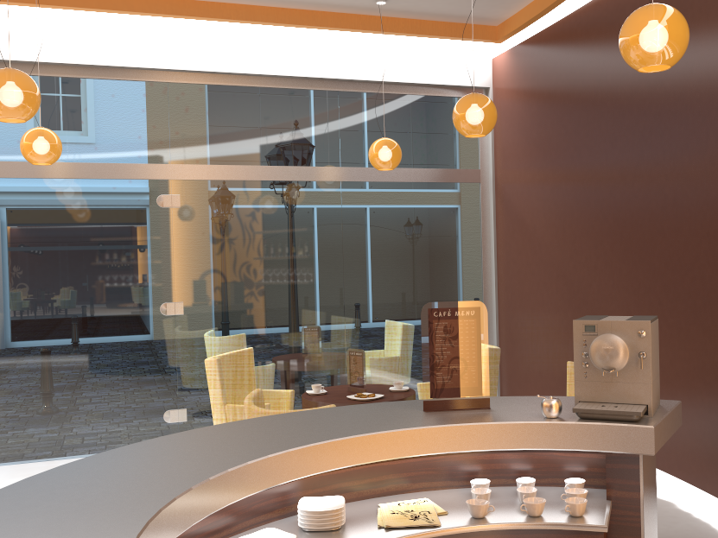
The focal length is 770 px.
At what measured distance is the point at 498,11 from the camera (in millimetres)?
7165

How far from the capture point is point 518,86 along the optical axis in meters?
7.55

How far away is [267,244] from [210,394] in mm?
2094

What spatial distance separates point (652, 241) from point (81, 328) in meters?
4.89

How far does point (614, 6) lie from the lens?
598 centimetres

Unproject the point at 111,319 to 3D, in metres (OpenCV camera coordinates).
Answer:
(-2.24, 0.46, 7.02)

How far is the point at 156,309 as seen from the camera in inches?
281

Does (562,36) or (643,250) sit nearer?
(643,250)

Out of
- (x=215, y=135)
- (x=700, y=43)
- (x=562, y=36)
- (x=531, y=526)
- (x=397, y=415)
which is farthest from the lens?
(x=215, y=135)

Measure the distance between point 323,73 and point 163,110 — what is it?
61.7 inches

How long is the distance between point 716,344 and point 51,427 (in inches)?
216

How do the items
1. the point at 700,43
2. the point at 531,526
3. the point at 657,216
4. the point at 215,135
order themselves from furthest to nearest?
the point at 215,135, the point at 657,216, the point at 700,43, the point at 531,526

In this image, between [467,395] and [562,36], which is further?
[562,36]

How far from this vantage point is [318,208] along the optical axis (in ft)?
24.9

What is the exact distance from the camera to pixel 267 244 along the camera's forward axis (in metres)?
7.44

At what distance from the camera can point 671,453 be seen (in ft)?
17.6

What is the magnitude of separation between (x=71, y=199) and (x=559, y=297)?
4476 millimetres

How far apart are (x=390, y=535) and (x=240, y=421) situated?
746 millimetres

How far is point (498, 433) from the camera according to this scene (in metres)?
2.66

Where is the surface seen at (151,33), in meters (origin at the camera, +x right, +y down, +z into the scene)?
(-1.88, -2.14, 7.05)

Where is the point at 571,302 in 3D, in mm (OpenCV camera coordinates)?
(1886, 299, 6735)

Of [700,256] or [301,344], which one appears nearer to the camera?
[700,256]

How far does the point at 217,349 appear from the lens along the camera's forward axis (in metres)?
7.30
